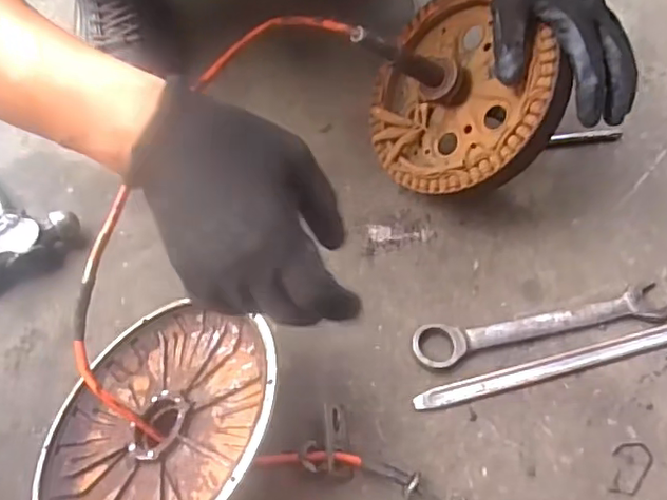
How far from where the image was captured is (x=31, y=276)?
58.5cm

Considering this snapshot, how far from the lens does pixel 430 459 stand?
21.42 inches

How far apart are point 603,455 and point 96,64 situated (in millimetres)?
504

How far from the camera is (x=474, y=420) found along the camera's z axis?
1.843ft

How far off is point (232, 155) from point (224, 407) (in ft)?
0.721

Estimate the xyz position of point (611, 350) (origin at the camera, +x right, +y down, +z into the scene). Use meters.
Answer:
(0.252, 0.092, 0.602)

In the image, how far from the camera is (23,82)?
31.0 cm

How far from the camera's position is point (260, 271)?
0.327 m

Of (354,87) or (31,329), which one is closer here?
(31,329)

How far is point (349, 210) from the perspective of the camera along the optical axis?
2.134 ft

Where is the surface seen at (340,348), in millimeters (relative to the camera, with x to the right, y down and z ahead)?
(5, 89, 572)

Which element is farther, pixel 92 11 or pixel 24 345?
pixel 92 11

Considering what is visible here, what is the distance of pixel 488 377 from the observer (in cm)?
57.8

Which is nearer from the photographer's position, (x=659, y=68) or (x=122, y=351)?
(x=122, y=351)

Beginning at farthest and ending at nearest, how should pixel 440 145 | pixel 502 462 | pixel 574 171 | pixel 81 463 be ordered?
1. pixel 574 171
2. pixel 440 145
3. pixel 502 462
4. pixel 81 463

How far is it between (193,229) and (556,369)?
39.7 centimetres

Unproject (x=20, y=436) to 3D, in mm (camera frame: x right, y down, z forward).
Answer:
(-272, 162, 531)

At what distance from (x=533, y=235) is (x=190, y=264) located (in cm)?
42.1

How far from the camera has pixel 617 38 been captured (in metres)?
0.537

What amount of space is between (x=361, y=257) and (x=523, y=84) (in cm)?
21.2

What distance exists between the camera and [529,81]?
0.544 meters

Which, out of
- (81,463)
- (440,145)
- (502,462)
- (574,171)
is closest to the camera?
(81,463)

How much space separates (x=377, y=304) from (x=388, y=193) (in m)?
0.124
